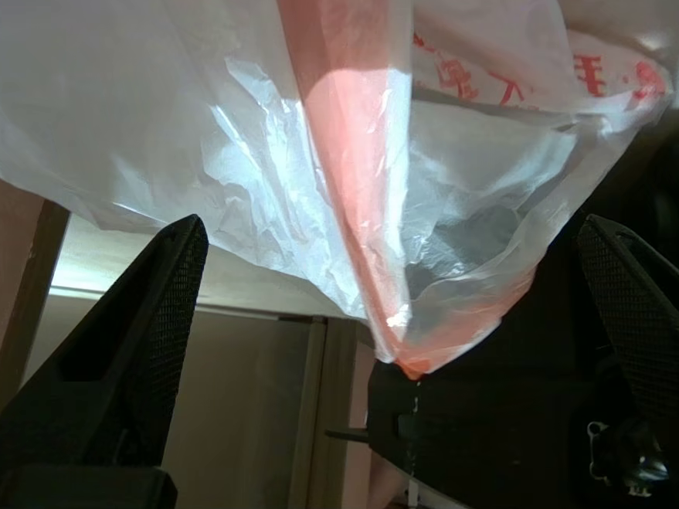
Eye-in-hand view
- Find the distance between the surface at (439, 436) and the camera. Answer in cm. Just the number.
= 33.2
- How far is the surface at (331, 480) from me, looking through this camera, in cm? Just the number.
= 100.2
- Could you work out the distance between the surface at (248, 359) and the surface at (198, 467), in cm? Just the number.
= 23.6
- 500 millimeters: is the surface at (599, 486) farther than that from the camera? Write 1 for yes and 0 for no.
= 0
